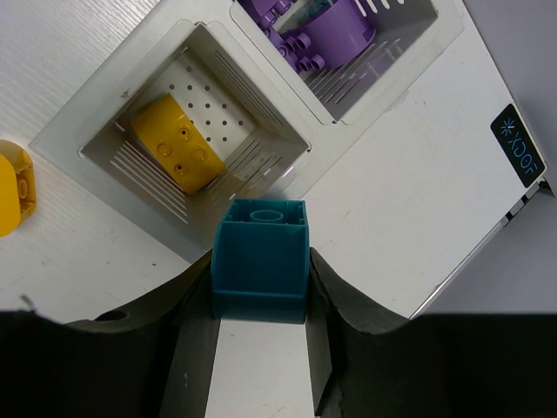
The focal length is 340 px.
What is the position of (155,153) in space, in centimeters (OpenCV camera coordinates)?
(-7.8, -3.8, 21.4)

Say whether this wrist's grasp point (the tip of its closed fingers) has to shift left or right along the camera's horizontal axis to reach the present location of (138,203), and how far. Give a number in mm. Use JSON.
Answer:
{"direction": "left", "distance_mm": 58}

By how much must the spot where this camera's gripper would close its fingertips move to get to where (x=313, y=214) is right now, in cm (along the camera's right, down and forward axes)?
(4.0, -1.6, 18.5)

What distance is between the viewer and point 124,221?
0.284 meters

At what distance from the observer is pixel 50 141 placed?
0.452 ft

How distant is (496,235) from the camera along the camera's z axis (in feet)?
1.538

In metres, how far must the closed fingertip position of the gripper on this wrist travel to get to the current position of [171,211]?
0.059

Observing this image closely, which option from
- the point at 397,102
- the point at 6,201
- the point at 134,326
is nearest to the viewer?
the point at 134,326

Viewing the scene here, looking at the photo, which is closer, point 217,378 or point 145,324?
point 145,324

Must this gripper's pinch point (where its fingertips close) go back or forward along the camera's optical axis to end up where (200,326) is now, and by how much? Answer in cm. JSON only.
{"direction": "back", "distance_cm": 5.2}

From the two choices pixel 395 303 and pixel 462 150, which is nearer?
pixel 462 150

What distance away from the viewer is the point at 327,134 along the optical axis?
172 millimetres

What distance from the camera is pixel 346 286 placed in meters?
0.098

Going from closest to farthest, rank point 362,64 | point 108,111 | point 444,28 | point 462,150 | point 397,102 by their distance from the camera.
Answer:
point 108,111
point 444,28
point 362,64
point 397,102
point 462,150

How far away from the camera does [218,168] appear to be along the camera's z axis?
0.235m

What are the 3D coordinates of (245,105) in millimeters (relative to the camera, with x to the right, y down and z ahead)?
(-24, -77, 244)

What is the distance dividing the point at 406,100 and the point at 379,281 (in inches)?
7.75

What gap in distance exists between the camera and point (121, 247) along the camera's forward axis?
0.953ft

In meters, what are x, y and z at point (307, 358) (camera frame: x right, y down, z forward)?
(0.034, 0.168, 0.395)

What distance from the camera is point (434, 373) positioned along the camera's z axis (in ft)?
0.106

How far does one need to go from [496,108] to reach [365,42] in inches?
9.22

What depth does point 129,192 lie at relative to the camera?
0.501 feet

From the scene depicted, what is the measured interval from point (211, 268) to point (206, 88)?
17.4 cm

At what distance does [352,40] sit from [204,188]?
136 millimetres

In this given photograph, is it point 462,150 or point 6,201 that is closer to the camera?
point 6,201

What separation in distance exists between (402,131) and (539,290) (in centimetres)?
25.7

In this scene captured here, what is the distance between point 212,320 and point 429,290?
373 mm
